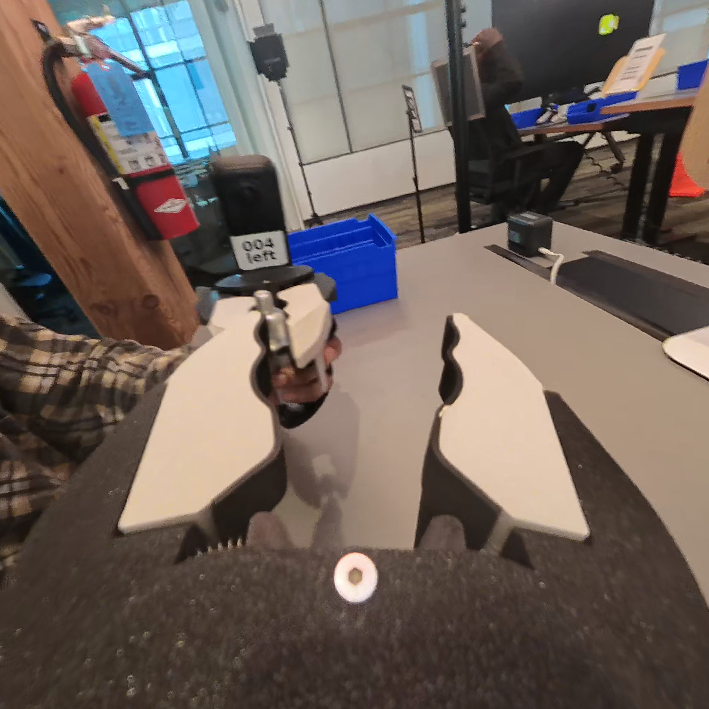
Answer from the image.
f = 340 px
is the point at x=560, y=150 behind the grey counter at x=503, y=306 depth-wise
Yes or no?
yes

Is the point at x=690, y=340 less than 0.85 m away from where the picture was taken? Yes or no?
yes

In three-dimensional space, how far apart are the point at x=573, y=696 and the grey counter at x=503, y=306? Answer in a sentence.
The distance of the point at x=573, y=696 from the grey counter at x=503, y=306 is about 0.49 m.

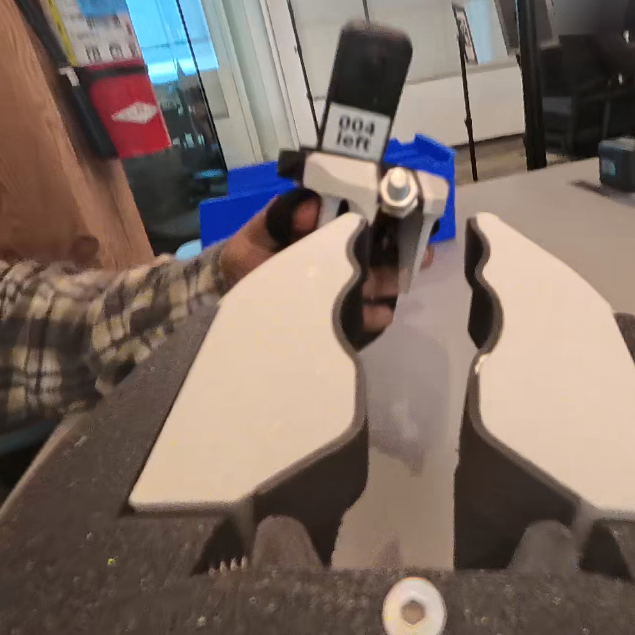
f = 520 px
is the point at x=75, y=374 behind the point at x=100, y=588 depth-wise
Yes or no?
yes

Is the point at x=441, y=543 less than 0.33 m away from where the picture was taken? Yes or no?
yes

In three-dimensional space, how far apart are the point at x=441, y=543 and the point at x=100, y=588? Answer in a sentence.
The distance of the point at x=441, y=543 from the point at x=100, y=588 is about 0.21 m.

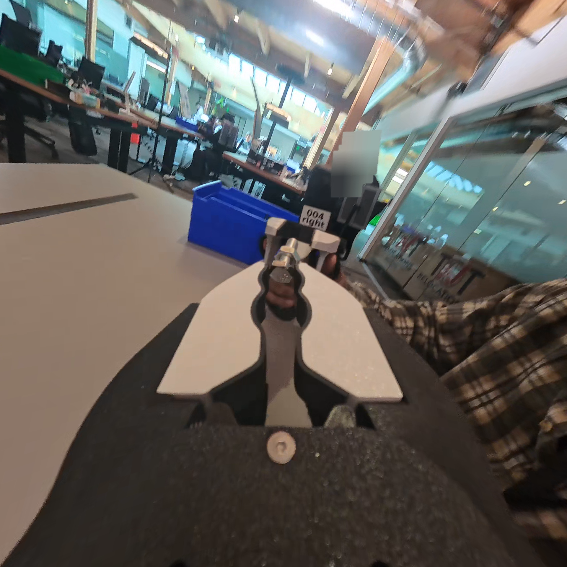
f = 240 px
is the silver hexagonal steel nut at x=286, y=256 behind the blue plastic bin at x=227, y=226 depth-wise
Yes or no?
no

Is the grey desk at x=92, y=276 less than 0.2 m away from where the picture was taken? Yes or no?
no

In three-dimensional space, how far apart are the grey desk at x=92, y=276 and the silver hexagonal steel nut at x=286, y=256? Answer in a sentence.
The distance of the grey desk at x=92, y=276 from the silver hexagonal steel nut at x=286, y=256 is about 0.28 m.

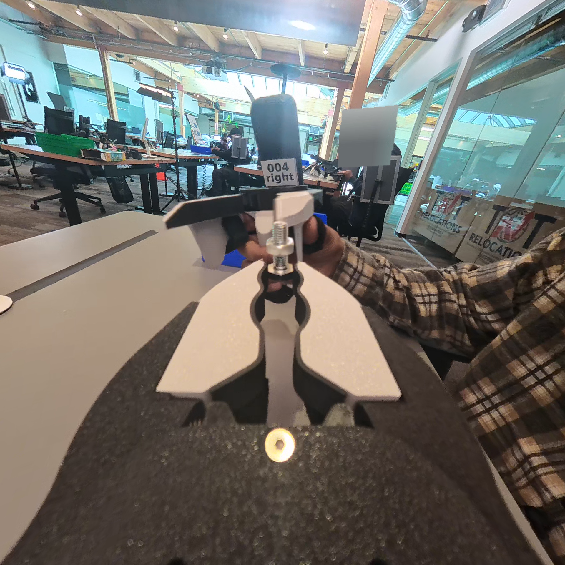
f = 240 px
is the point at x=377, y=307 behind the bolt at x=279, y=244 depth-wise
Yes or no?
yes

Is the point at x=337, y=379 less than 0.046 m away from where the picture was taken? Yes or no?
no

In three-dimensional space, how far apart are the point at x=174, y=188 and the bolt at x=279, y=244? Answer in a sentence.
The distance of the point at x=174, y=188 from the bolt at x=279, y=244 is about 5.42 m.

